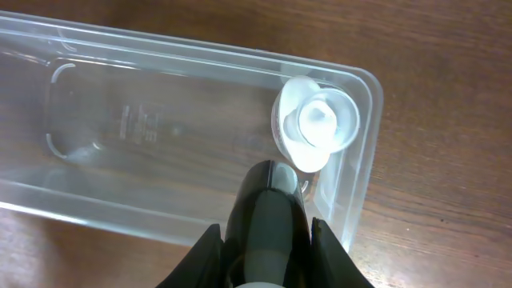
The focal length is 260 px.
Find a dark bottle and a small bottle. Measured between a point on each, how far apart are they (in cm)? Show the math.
Dark bottle: at (266, 252), depth ≈ 7.7 cm
Small bottle: at (315, 112), depth ≈ 15.0 cm
Offset across the image ≈ 6.0 cm
Depth offset = 15.0 − 7.7 = 7.3 cm
Straight-line distance = √(offset across the image² + depth offset²) = √(6.0² + 7.3²) = 9.4 cm
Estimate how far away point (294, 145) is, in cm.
16.3
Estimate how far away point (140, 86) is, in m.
0.27
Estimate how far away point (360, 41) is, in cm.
25.1
